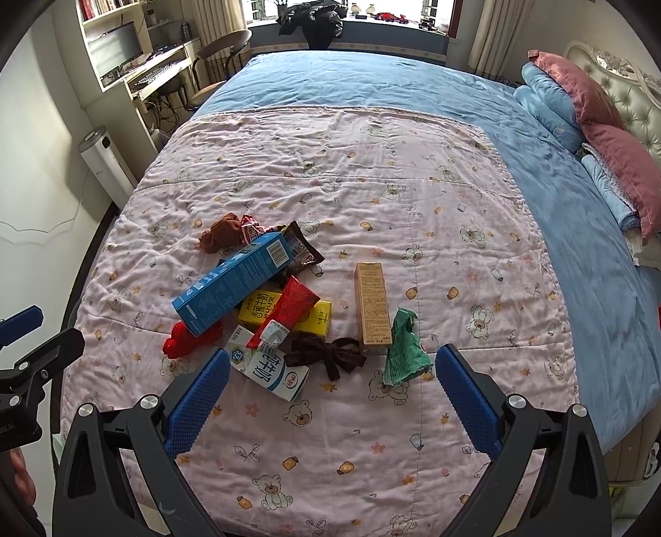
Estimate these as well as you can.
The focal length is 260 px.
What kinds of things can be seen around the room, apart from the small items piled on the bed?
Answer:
bed, pillows, desk, monitor, keyboard, chair, books, curtains
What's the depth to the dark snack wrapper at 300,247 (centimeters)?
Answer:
39.9cm
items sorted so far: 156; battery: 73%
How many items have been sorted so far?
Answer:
156 items
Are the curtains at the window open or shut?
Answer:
open
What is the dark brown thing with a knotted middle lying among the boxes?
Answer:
a bow
